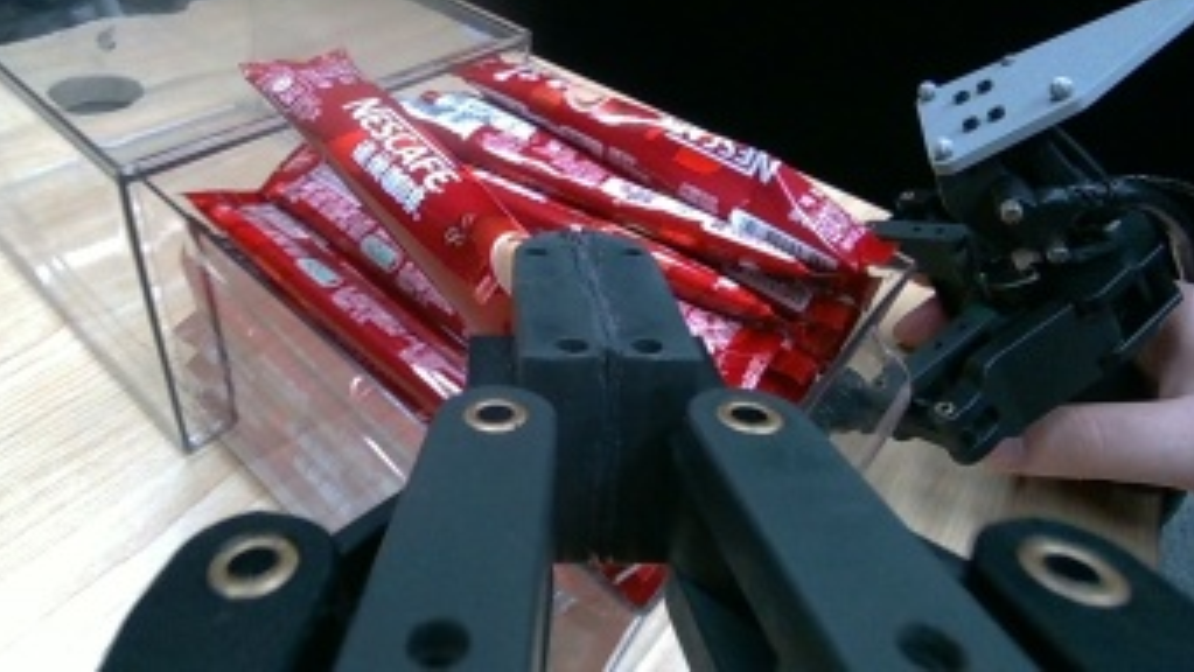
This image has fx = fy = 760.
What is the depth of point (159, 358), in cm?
22.0
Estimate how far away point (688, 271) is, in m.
0.19
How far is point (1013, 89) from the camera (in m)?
0.23
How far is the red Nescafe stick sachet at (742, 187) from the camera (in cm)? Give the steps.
Physical span: about 14.1 cm
Edge pixels: (482, 60), (887, 258)
Apparent span = sqrt((887 - 482)^2 + (258 - 60)^2) = 451 px
Depth = focal length * physical span / apparent span = 760 * 14.1 / 451 = 23.8 cm
